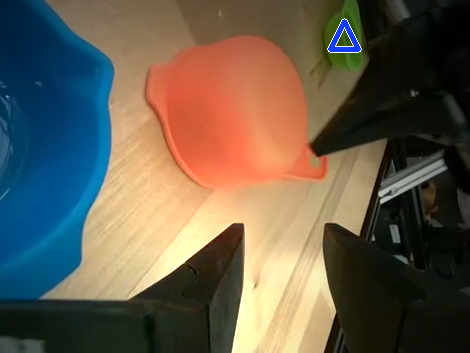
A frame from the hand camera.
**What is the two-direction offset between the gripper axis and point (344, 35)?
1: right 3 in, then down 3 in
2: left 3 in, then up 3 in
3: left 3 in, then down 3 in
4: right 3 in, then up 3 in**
4: right 3 in, then up 3 in

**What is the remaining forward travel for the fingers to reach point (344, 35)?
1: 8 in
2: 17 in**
1: 8 in

